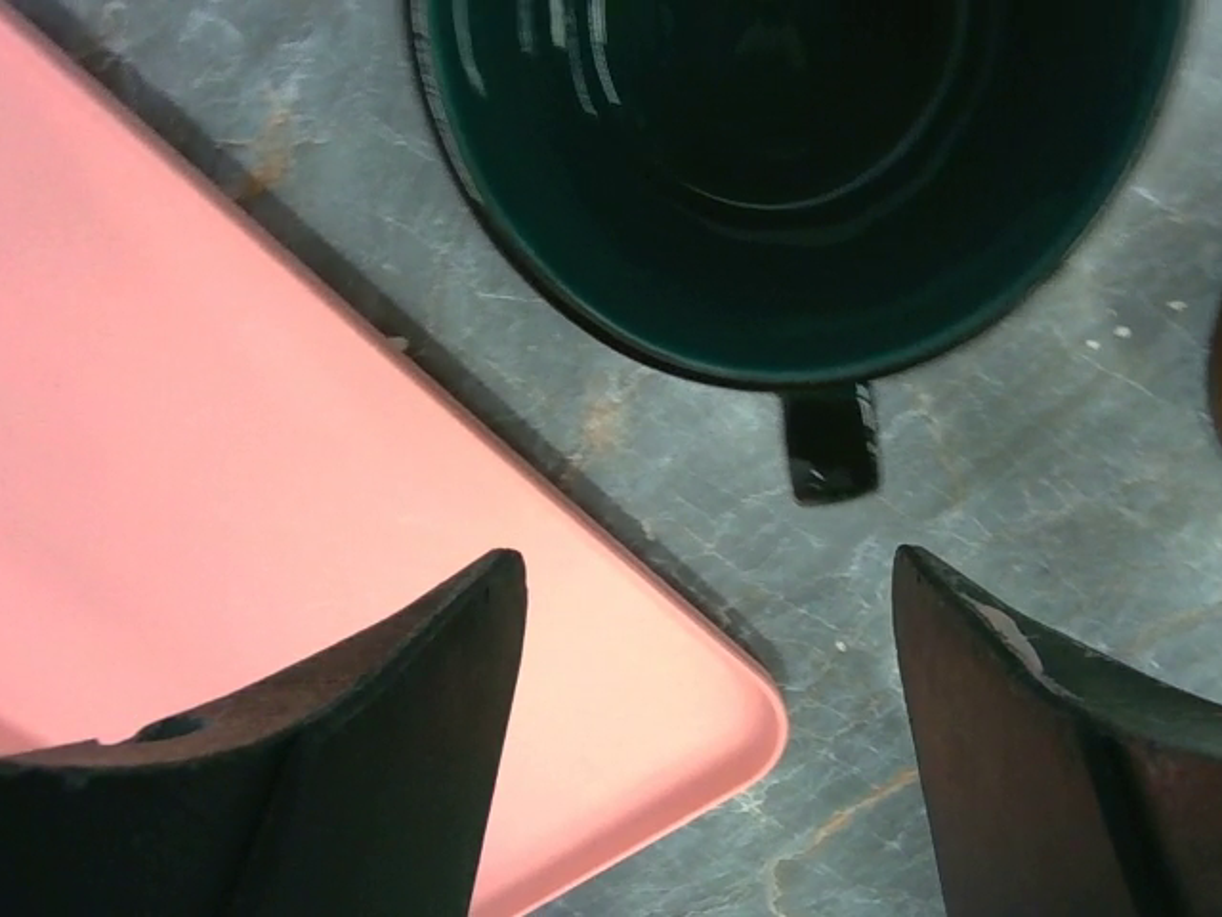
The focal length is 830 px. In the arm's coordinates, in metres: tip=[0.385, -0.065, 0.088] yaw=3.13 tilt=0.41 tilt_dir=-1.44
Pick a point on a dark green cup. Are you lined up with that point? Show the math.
Dark green cup: pixel (783, 182)
Where the gripper would land: (724, 398)
Offset right in the picture ~ 0.014 m
Offset up in the picture ~ 0.056 m
Picture right, in the arm's axes = (cos(yaw), sin(yaw)) = (cos(3.13), sin(3.13)) = (-1.000, 0.012)
Picture up, in the arm's axes = (-sin(yaw), cos(yaw)) = (-0.012, -1.000)
Move = offset right * picture right + offset up * picture up = 0.014 * (-1.000, 0.012) + 0.056 * (-0.012, -1.000) = (-0.015, -0.056) m
Goal = tip + move = (0.385, -0.065) + (-0.015, -0.056) = (0.370, -0.121) m
Length of the move = sqrt((-0.015)**2 + (-0.056)**2) = 0.058 m
Lined up (within 0.02 m)? 0.058 >= 0.02, so no
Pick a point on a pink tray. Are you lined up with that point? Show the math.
Pink tray: pixel (193, 478)
Where the gripper would land: (724, 398)
Offset right in the picture ~ -0.150 m
Offset up in the picture ~ -0.025 m
Picture right, in the arm's axes = (cos(yaw), sin(yaw)) = (cos(3.13), sin(3.13)) = (-1.000, 0.012)
Picture up, in the arm's axes = (-sin(yaw), cos(yaw)) = (-0.012, -1.000)
Move = offset right * picture right + offset up * picture up = -0.150 * (-1.000, 0.012) + (-0.025) * (-0.012, -1.000) = (0.150, 0.023) m
Goal = tip + move = (0.385, -0.065) + (0.150, 0.023) = (0.535, -0.042) m
Length of the move = sqrt(0.150**2 + 0.023**2) = 0.152 m
Lined up (within 0.02 m)? 0.152 >= 0.02, so no
